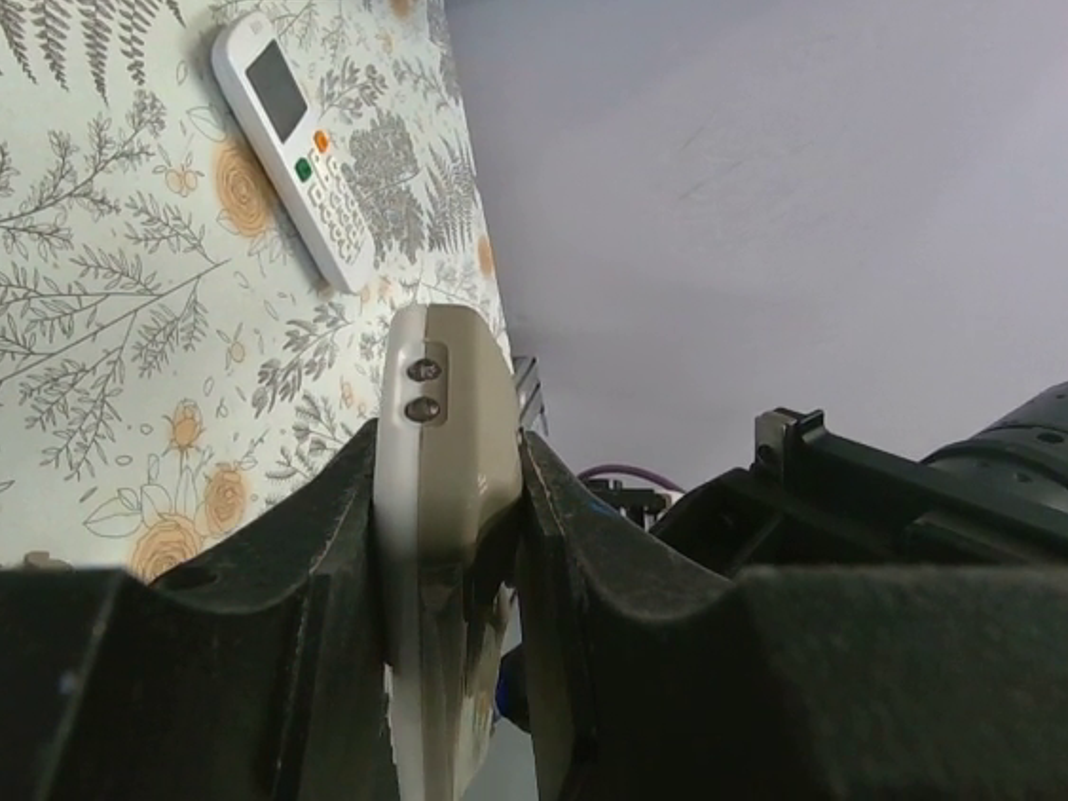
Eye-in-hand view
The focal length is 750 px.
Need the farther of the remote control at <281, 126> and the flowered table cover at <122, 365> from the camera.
The remote control
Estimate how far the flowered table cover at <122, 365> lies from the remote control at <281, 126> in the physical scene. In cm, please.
Approximately 13.8 centimeters
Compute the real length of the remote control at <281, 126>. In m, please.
Approximately 0.143 meters
